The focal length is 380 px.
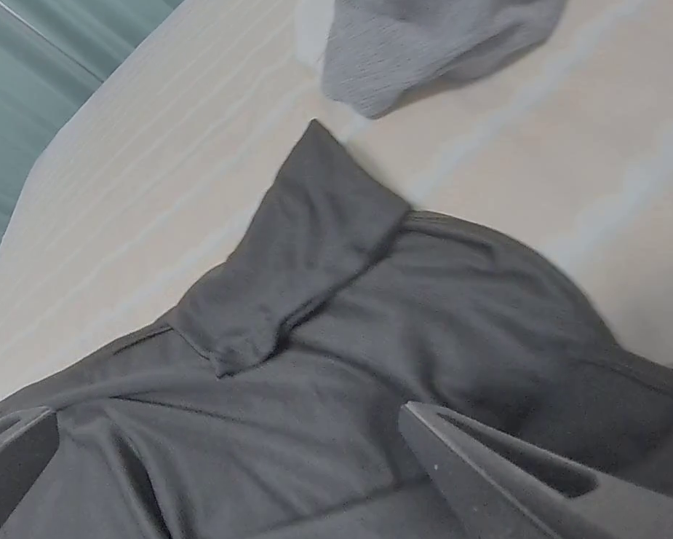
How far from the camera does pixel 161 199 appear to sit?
349mm

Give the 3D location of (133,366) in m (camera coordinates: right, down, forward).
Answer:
(-0.145, 0.075, 0.248)

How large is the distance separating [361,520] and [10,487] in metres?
0.13

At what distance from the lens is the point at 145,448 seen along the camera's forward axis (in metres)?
0.21

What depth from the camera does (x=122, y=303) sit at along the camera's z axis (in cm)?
30.4

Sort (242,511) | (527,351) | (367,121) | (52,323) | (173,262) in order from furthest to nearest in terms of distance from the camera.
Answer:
(52,323)
(173,262)
(367,121)
(242,511)
(527,351)

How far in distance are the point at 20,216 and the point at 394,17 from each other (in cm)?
105.4

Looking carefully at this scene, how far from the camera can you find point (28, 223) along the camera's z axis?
676 millimetres

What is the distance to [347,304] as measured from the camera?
190mm

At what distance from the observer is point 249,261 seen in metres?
0.21

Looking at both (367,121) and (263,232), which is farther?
(367,121)

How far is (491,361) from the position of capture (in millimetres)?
153

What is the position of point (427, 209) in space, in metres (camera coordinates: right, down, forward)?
(0.048, -0.030, 0.198)

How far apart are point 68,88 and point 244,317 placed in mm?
1528

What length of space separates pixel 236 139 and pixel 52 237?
1.395ft

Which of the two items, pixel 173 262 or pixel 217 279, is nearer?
pixel 217 279

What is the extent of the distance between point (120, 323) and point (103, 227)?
7.07 inches

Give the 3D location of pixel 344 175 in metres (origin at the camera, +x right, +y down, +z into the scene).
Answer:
(0.005, -0.048, 0.193)

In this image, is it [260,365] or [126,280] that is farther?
[126,280]

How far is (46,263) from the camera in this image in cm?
46.4

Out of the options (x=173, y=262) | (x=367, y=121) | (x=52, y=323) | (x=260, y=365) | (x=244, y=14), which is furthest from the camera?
(x=244, y=14)

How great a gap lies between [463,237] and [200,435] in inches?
6.87

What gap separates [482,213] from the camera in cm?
18.3
